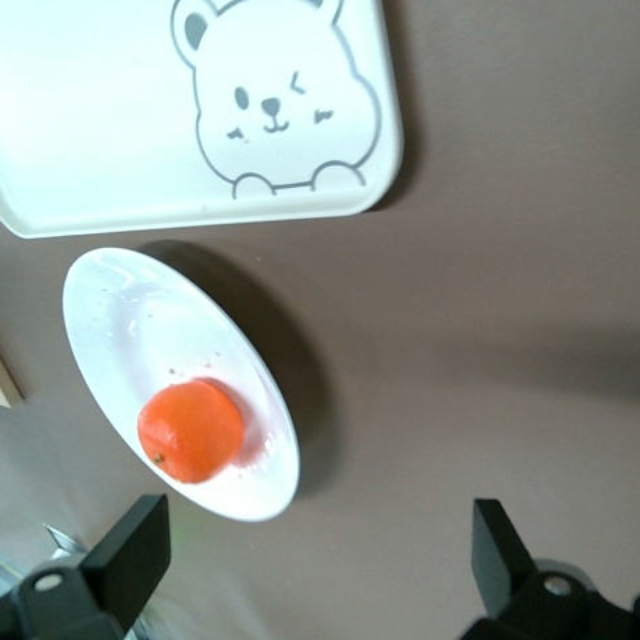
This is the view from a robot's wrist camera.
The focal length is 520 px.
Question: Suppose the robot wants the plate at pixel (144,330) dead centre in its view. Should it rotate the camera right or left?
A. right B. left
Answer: B

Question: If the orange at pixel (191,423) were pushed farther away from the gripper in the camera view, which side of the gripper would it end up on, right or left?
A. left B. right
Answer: A

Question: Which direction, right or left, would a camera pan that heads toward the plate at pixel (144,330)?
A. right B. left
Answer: B

